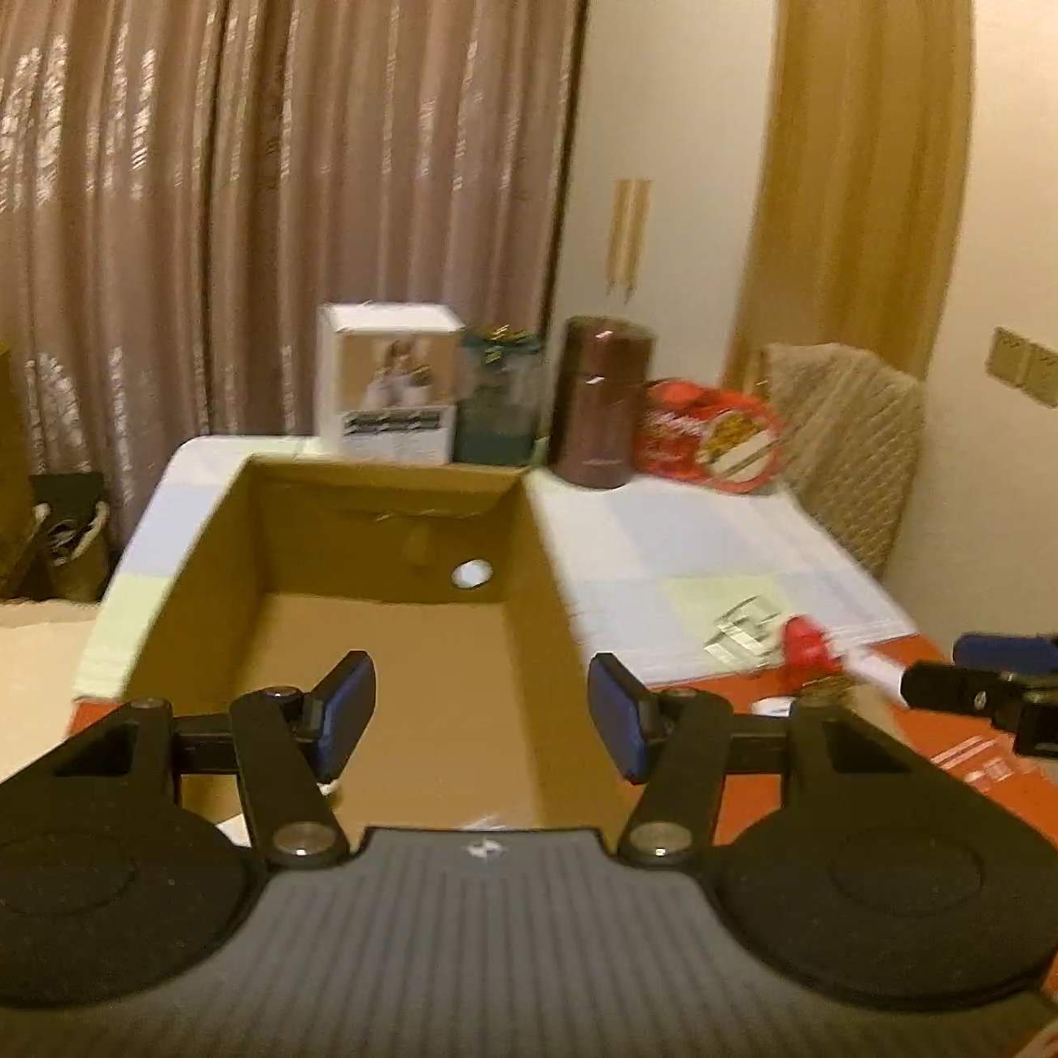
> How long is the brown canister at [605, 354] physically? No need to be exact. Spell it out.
Twenty centimetres.
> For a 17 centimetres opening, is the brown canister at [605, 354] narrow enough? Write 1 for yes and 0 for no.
1
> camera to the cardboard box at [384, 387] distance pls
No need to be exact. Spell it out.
Sixty-two centimetres.
